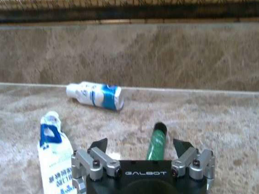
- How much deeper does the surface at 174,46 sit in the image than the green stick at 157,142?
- By about 11 cm.
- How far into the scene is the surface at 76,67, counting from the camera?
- Maybe 40 cm.
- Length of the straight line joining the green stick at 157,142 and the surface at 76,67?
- Close to 27 cm.
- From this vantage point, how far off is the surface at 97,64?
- Close to 39 cm.
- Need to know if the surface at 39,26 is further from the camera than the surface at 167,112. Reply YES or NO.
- YES.
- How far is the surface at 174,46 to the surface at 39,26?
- 34 cm
